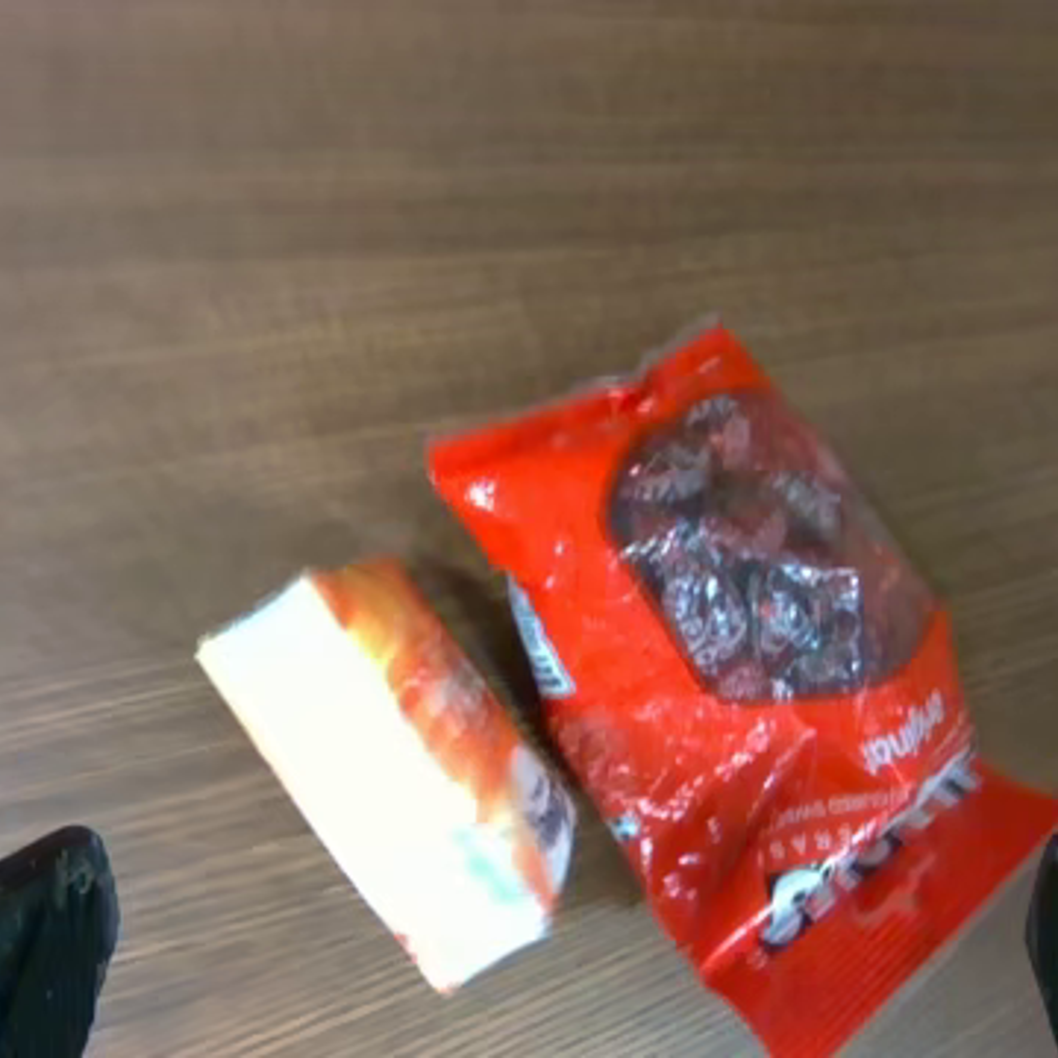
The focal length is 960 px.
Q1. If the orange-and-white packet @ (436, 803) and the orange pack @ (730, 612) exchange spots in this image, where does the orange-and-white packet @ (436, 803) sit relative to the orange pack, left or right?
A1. Right

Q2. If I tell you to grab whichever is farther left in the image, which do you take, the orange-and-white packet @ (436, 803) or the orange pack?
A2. The orange-and-white packet

